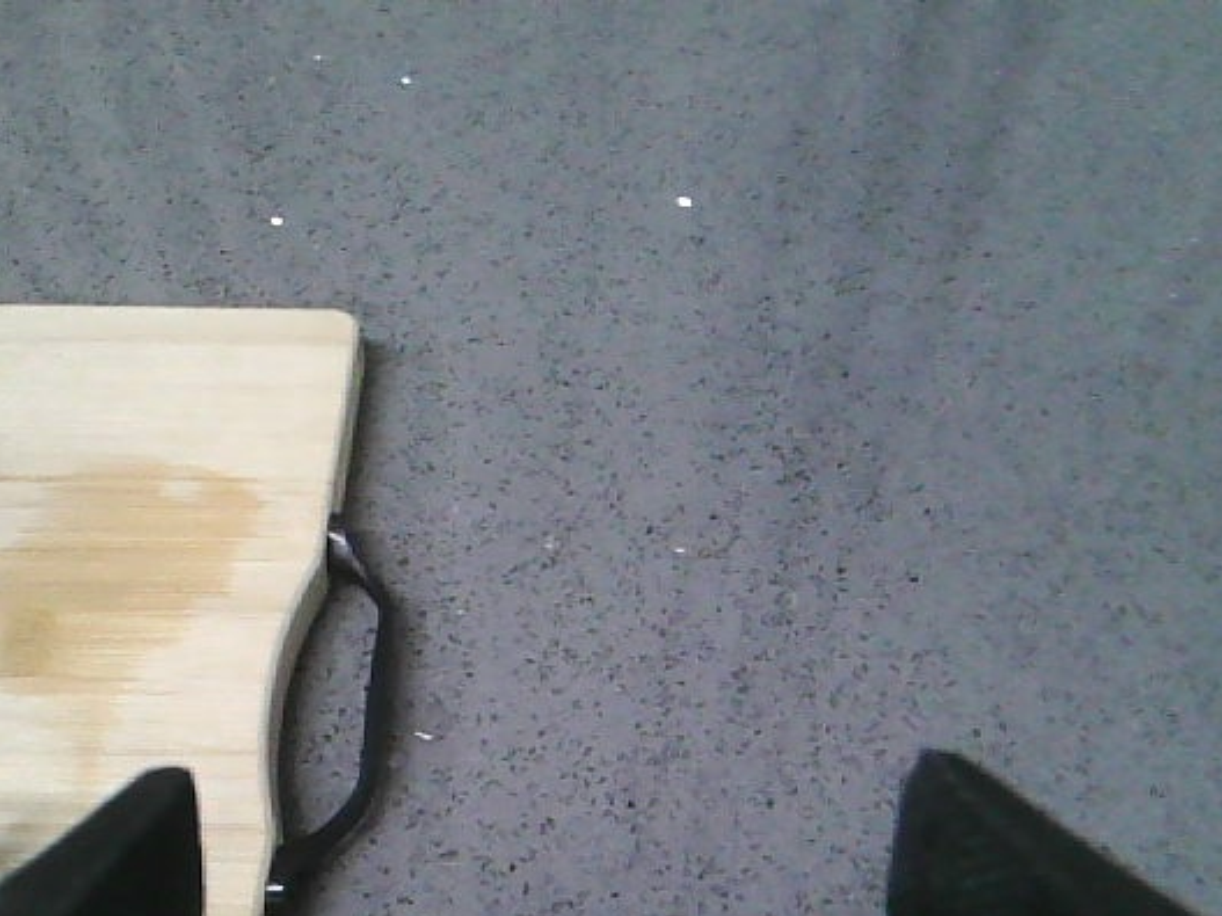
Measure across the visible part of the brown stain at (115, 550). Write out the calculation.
Actual size ≈ 7.7 cm
Edges: (14, 692), (176, 466)
Apparent size = √((176 - 14)² + (692 - 466)²) = 278 px
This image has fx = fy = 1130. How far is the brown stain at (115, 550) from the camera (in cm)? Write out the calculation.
Distance from the camera = focal length · actual size / apparent size = 1130 · 7.7 / 278 = 31.3 cm
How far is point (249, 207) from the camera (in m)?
0.430
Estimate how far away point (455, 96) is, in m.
0.476
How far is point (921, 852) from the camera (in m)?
0.103
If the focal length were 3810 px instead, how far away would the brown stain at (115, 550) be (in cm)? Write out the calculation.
Distance from the camera = focal length · actual size / apparent size = 3810 · 7.7 / 278 = 105.5 cm
